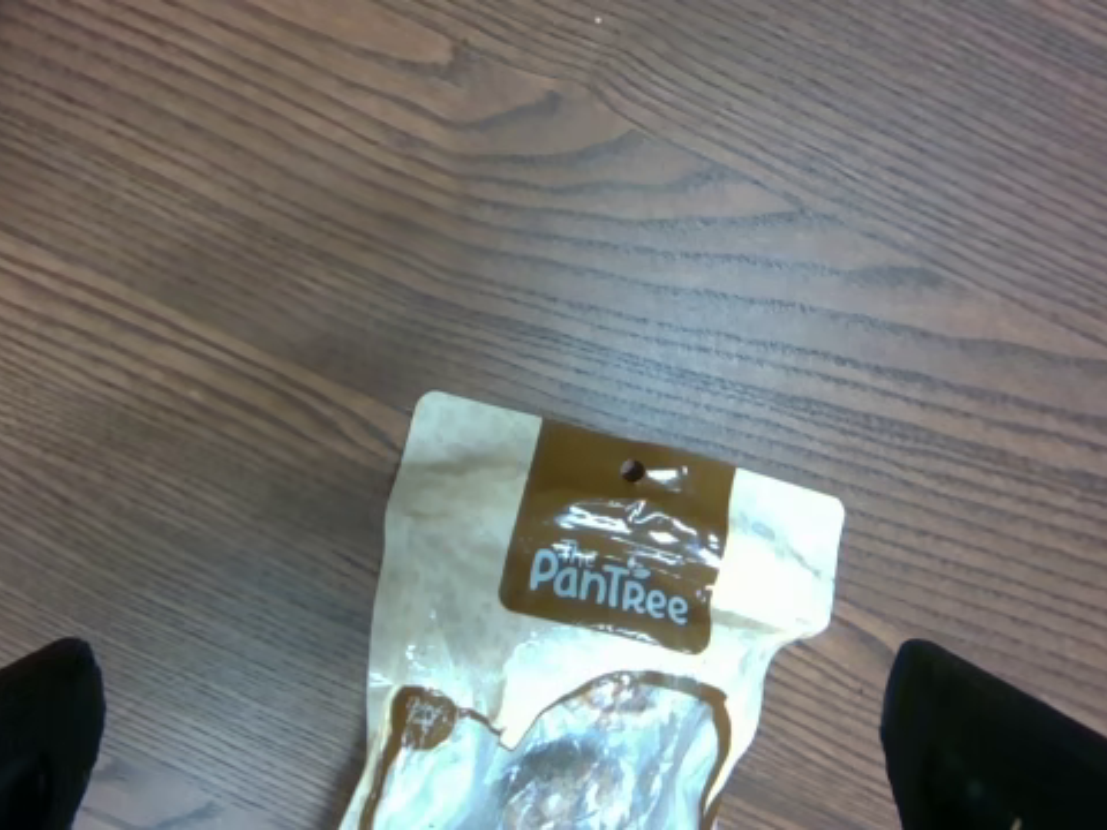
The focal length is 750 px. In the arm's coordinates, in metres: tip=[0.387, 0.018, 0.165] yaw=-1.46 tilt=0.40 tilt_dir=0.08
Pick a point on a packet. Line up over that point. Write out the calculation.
Packet: at (605, 579)
Where the gripper would land: (472, 484)
Gap right in the image ≈ 0.043 m
Gap up in the image ≈ -0.028 m
Image right, in the arm's axes = (cos(yaw), sin(yaw)) = (cos(-1.46), sin(-1.46)) = (0.111, -0.994)
Image up, in the arm's axes = (-sin(yaw), cos(yaw)) = (0.994, 0.111)
Move = gap right × image right + gap up × image up = 0.043 × (0.111, -0.994) + (-0.028) × (0.994, 0.111) = (-0.023, -0.046) m
Target = tip + move = (0.387, 0.018) + (-0.023, -0.046) = (0.364, -0.028) m
Length of the move = √((-0.023)² + (-0.046)²) = 0.051 m
Lined up before the move (within 0.02 m)? 0.051 ≥ 0.02, so no
